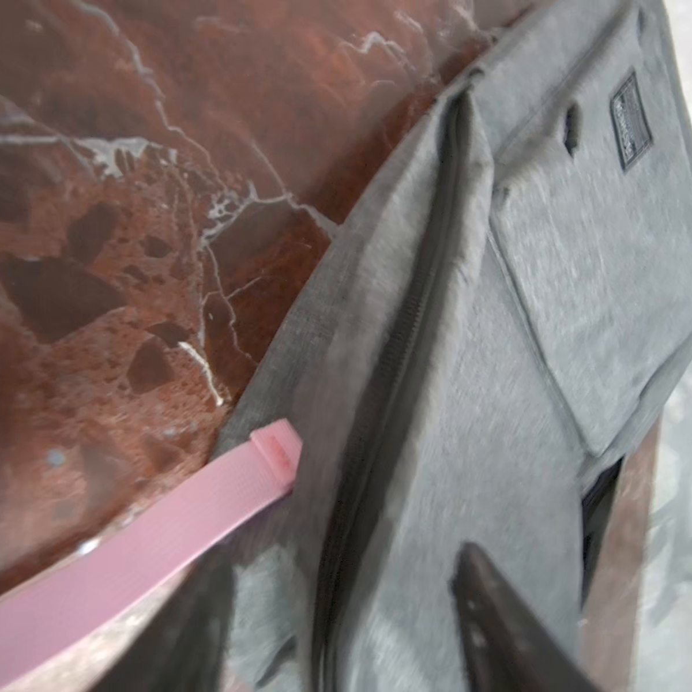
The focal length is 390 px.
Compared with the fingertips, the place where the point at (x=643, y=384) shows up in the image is higher.
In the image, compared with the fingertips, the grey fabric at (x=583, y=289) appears higher.
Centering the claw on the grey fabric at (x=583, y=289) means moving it 0.138 meters right and 0.014 meters up.
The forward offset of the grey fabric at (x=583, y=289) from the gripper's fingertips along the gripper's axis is 0.150 meters.
